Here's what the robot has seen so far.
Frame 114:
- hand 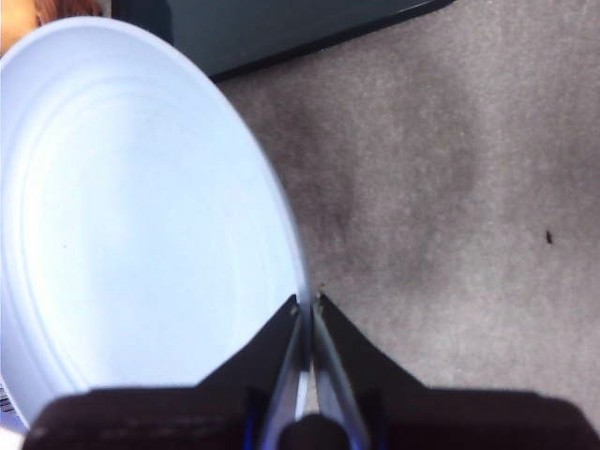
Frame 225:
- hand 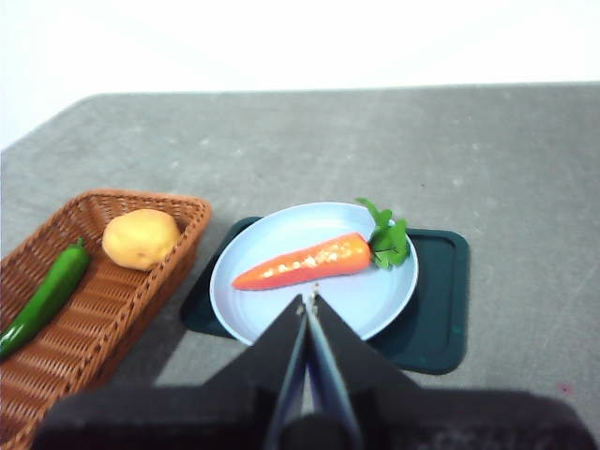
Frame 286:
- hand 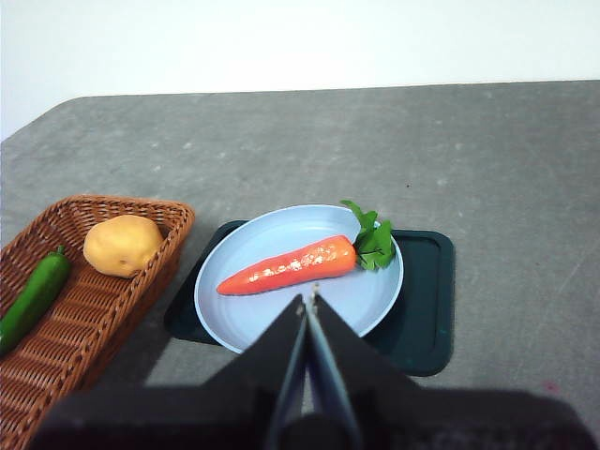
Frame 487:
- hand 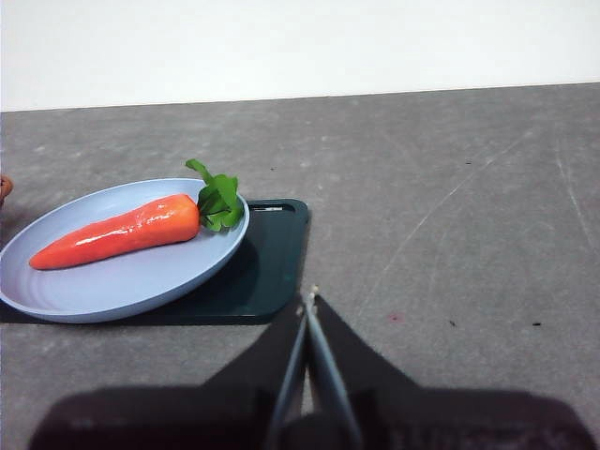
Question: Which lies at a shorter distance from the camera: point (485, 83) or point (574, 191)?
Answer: Point (574, 191)

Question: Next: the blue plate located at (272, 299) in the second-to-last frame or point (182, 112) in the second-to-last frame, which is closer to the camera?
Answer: The blue plate located at (272, 299) in the second-to-last frame

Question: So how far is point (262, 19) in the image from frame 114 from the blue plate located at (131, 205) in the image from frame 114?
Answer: Roughly 15.0cm

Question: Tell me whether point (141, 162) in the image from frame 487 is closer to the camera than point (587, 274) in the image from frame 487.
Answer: No

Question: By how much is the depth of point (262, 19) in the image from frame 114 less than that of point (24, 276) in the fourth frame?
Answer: 6.8cm

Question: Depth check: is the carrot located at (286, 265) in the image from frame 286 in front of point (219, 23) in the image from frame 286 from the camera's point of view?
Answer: Yes

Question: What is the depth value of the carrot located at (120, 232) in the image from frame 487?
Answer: Roughly 34.7cm

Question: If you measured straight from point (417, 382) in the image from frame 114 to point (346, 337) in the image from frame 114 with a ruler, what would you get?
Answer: Roughly 2.3cm

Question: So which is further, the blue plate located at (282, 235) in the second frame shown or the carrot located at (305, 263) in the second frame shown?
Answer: The blue plate

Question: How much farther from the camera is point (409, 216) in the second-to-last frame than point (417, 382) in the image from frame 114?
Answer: 39.7cm

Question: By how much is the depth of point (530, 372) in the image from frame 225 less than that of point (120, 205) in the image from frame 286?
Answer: 14.8cm

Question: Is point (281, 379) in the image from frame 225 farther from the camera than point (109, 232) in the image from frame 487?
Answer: No

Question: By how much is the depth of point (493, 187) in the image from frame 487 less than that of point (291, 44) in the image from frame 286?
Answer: 30.6cm

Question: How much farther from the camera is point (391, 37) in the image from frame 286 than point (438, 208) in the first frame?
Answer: 47.6cm

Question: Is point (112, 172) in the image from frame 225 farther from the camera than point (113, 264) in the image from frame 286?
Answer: Yes

